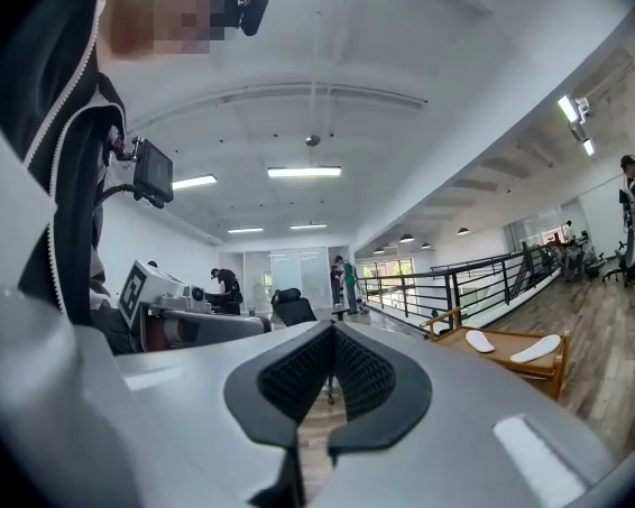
1. Distance of the spot at (324, 179) from the lens?
A) 211cm
B) 607cm
C) 300cm
D) 426cm
D
2. Tell me how far into the scene the spot at (454, 167) sits, measured from the camera.
A) 103cm
B) 148cm
C) 213cm
D) 72cm
B
3. Depth estimate for the spot at (439, 134), please.
A) 158cm
B) 452cm
C) 267cm
A
4. What's the distance from my viewpoint to the spot at (343, 212)?
A) 1989cm
B) 650cm
C) 3480cm
D) 1137cm
B
5. Could you work out the distance between the spot at (307, 159) and the spot at (343, 212)?
A) 338cm
B) 209cm
A
